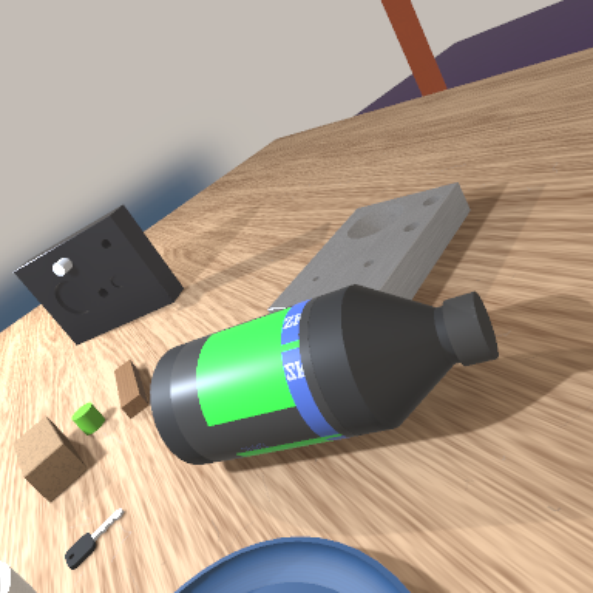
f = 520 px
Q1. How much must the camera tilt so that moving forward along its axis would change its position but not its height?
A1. 23°

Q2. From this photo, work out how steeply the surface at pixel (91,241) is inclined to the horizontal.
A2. 90°

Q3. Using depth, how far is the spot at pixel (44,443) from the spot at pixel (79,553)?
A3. 117 millimeters

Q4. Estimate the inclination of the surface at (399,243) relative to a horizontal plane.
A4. 0°

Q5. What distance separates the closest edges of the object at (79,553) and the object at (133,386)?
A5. 107 millimeters

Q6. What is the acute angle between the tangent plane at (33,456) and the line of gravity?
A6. 89°

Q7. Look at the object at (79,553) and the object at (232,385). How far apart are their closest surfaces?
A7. 64 millimeters

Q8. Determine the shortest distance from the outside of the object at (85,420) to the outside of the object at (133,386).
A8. 22 millimeters

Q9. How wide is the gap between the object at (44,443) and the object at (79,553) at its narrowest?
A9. 74 millimeters

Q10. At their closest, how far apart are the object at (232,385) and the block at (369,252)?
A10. 34 millimeters

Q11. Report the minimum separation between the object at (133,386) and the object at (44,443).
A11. 46 millimeters

